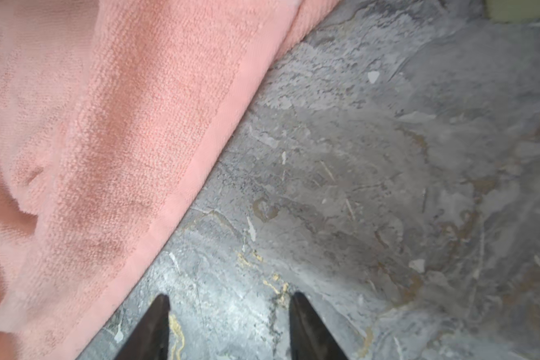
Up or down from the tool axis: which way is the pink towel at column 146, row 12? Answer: Go up.
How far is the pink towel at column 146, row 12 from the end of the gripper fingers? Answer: I estimate 0.145 m.
